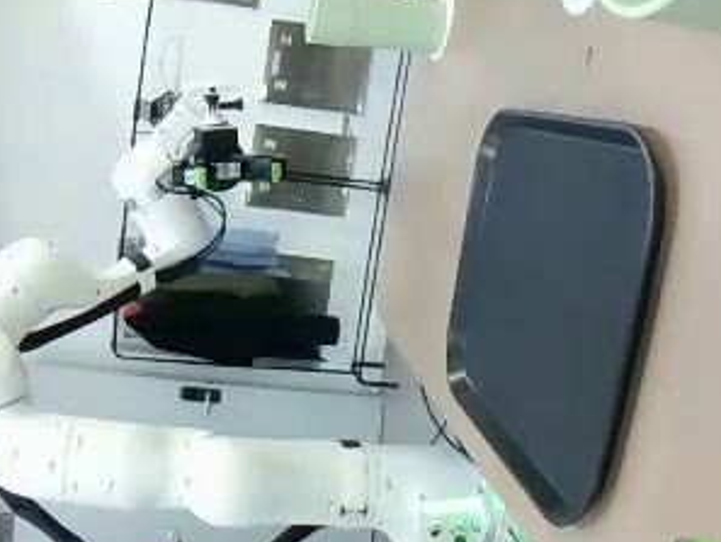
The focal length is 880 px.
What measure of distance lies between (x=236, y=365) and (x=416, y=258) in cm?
345.8

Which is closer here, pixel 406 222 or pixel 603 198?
pixel 603 198

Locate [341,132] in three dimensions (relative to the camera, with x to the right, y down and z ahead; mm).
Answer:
(-99, -685, 4341)

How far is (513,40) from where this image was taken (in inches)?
30.67

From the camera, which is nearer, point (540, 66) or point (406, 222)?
point (540, 66)

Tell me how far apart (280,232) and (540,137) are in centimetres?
372.8

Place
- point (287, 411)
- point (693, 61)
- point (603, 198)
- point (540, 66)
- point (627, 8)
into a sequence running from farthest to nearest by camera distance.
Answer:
1. point (287, 411)
2. point (540, 66)
3. point (603, 198)
4. point (693, 61)
5. point (627, 8)

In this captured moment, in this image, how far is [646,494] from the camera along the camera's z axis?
471 mm

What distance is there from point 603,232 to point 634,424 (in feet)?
0.433

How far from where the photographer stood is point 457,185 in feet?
2.946

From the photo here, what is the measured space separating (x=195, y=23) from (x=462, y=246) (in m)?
3.605

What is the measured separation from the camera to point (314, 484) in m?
1.032

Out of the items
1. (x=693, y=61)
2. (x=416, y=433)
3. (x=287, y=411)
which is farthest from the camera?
(x=287, y=411)

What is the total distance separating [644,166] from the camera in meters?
0.512

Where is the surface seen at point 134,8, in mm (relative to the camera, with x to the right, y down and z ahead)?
(-1087, -1260, 4035)

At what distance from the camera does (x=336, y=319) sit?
4444 millimetres

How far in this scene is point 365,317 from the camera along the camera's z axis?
4.513 meters

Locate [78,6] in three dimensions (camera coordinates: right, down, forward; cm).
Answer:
(-135.3, -127.2, 397.7)

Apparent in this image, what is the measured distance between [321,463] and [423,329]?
214mm

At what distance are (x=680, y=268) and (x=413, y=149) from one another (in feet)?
2.169

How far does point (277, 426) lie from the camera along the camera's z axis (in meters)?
4.496

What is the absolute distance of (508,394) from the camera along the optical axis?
695 mm

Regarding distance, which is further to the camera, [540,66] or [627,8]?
[540,66]
